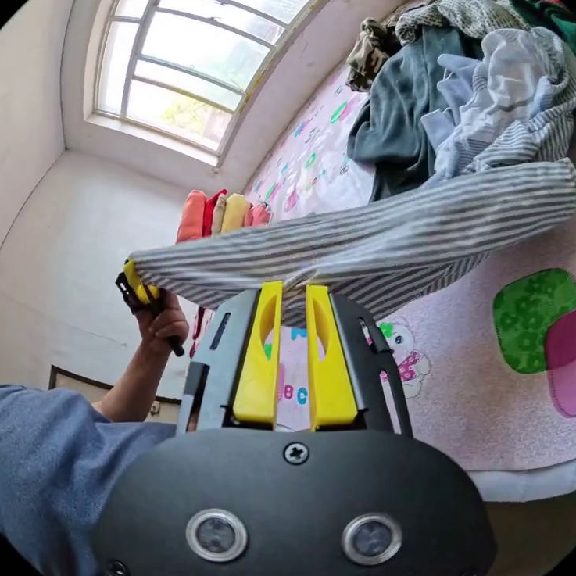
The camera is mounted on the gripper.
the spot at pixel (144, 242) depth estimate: 2.11 m
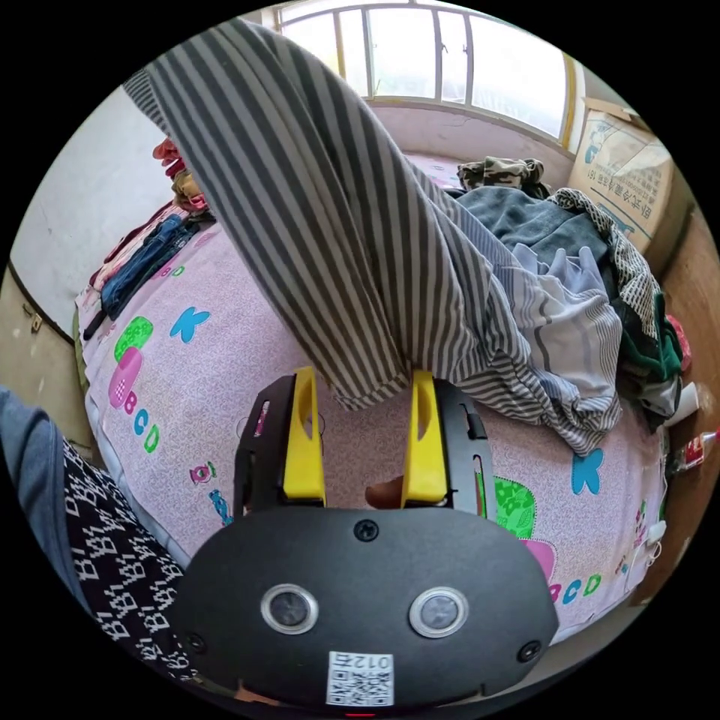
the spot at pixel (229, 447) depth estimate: 0.22 m
